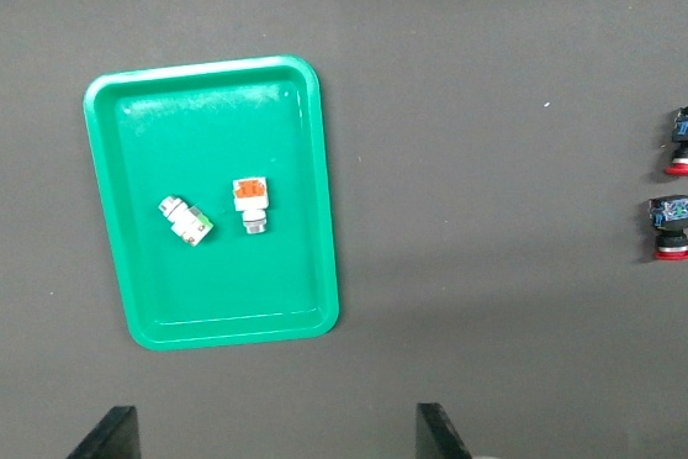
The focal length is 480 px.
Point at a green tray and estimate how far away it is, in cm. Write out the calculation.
Pixel: (178, 132)
Edges: (198, 64), (226, 343)
Apparent span = sqrt((226 - 198)^2 + (343 - 64)^2) = 280 px
Real span: about 32.9 cm
Distance from the camera = focal length * real span / apparent span = 480 * 32.9 / 280 = 56.4 cm
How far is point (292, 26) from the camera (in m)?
0.534
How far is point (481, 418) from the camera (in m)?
0.658
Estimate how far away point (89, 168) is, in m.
0.572
